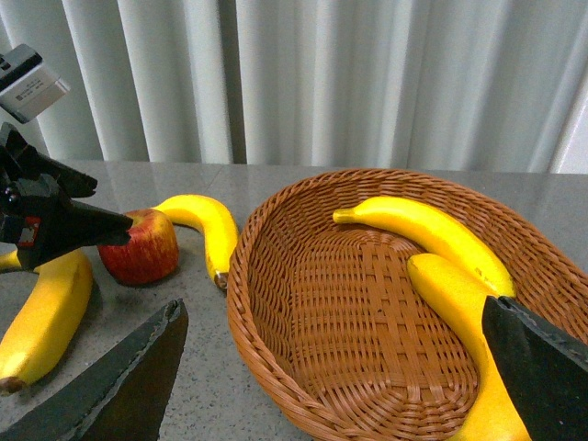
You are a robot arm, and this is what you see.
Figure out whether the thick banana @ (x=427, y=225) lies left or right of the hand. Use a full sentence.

With respect to the fingers, the thick banana @ (x=427, y=225) is located on the right.

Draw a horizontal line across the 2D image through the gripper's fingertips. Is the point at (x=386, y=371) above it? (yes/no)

No.

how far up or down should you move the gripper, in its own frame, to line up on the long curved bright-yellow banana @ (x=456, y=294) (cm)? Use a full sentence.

For the arm to point straight at the long curved bright-yellow banana @ (x=456, y=294), its up/down shift in the end effector's frame is 11.5 centimetres down.

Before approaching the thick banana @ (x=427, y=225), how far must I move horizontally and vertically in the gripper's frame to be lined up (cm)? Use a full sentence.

The alignment correction needed for the thick banana @ (x=427, y=225) in the gripper's own frame is 12.4 centimetres right and 11.3 centimetres down.

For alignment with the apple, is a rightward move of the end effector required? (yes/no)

no

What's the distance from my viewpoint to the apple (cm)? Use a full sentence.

The scene depth at the apple is 33.5 centimetres.

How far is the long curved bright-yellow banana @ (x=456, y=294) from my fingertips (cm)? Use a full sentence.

The long curved bright-yellow banana @ (x=456, y=294) lies roughly 21.3 centimetres from the fingertips.

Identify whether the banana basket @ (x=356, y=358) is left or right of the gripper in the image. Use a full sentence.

Relative to my fingers, the banana basket is on my right.

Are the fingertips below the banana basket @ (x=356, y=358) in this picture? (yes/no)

No.

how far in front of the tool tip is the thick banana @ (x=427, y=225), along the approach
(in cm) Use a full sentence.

Along where the gripper points, the separation between its tips and the thick banana @ (x=427, y=225) is 24.0 centimetres.

